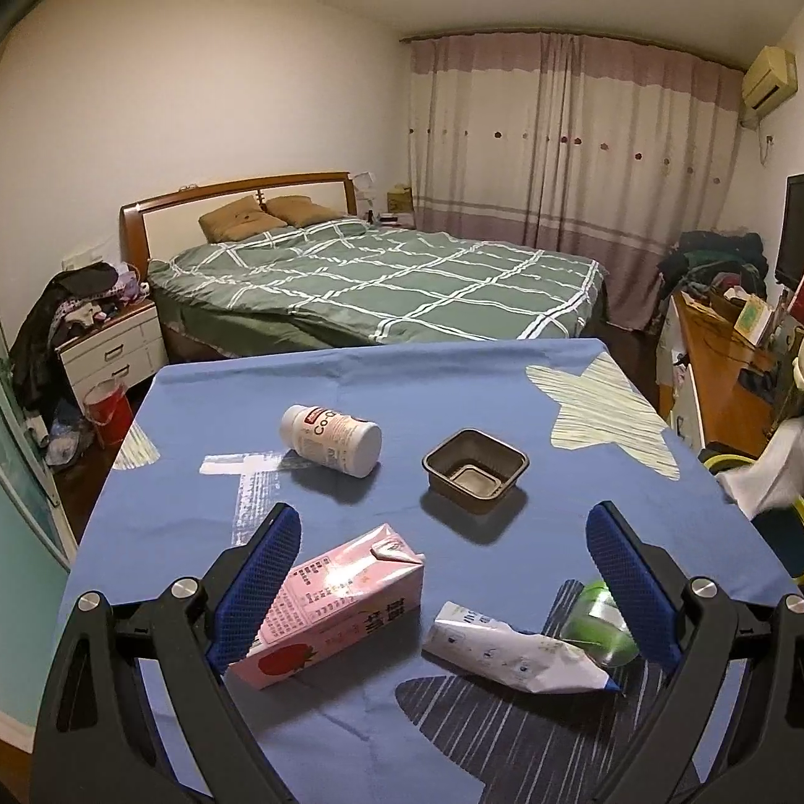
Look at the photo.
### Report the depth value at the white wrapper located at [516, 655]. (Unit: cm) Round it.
Depth: 17 cm.

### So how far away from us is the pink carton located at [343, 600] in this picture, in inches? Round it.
7 in or so.

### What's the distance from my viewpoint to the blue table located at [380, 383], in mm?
Approximately 425 mm.

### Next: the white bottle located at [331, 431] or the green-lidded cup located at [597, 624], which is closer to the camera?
the green-lidded cup

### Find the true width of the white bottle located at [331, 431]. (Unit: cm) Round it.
About 5 cm, judging by the image.

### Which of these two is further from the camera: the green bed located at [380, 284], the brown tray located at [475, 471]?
The green bed.

